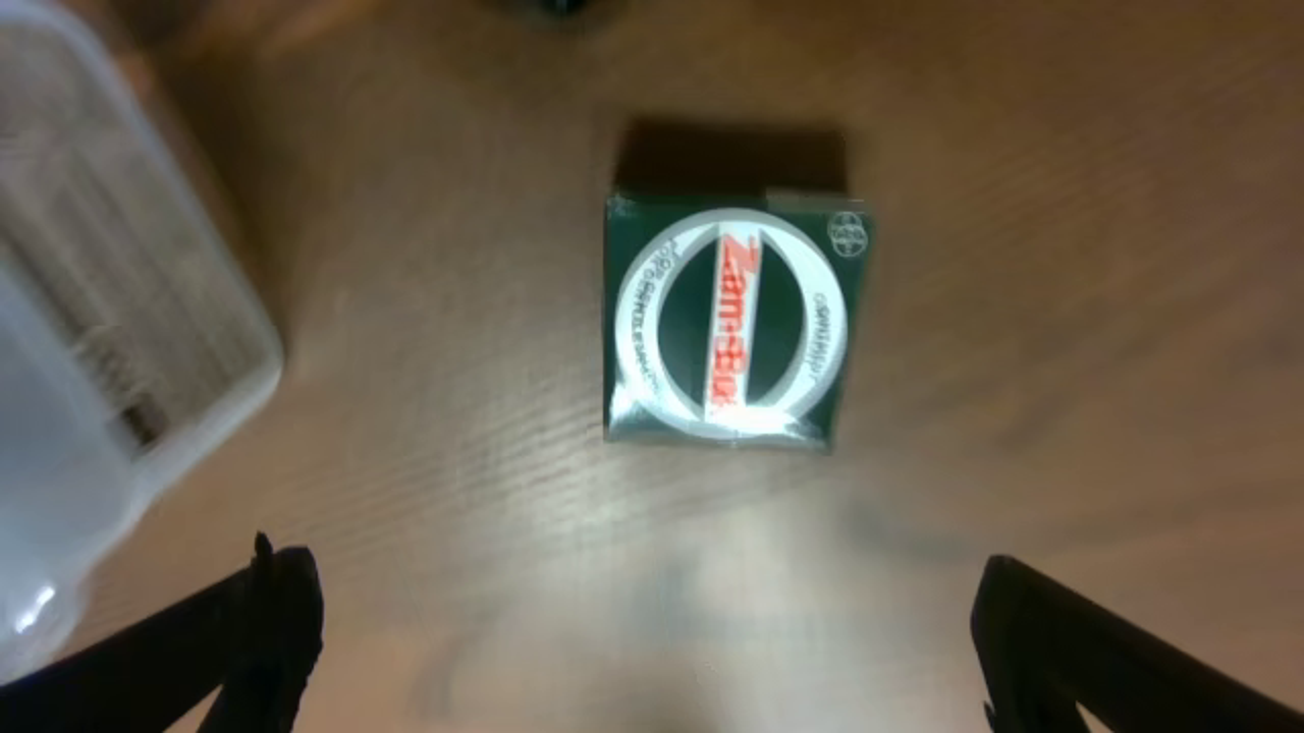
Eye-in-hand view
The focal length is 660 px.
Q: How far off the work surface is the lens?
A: The lens's height over the work surface is 17.9 cm.
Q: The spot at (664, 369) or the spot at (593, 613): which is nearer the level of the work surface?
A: Of the spot at (664, 369) and the spot at (593, 613), the spot at (593, 613) is lower.
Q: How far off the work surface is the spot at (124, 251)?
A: The spot at (124, 251) is 3.8 cm above the work surface.
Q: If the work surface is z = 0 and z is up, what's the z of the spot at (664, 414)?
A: Relative to the work surface, the height of the spot at (664, 414) is 2.8 cm.
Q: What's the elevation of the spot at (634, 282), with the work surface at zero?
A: Relative to the work surface, the height of the spot at (634, 282) is 2.8 cm.
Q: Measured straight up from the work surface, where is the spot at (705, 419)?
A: Measured up from the work surface, the spot at (705, 419) is at 2.8 cm.
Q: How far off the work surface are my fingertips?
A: The tool tip's height over the work surface is 10.4 cm.
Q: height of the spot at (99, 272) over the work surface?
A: Relative to the work surface, the height of the spot at (99, 272) is 4.8 cm.
